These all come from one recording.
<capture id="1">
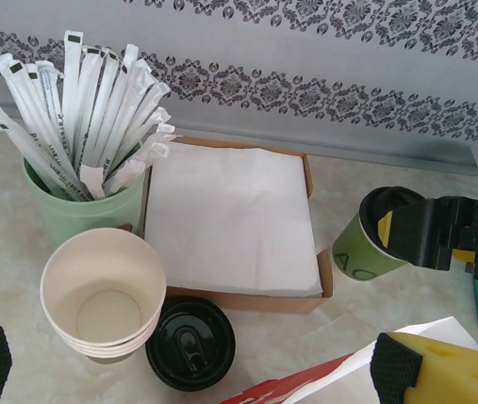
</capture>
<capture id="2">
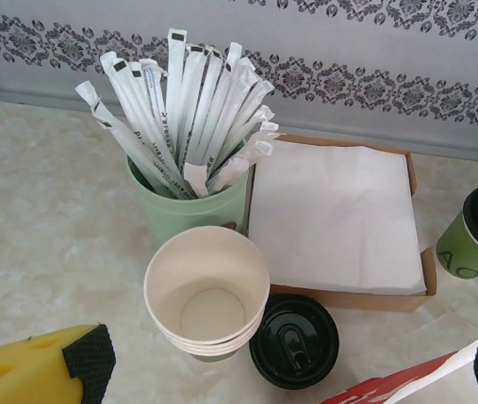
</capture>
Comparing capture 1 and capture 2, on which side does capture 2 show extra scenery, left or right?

Left

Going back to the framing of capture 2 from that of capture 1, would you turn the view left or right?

Left

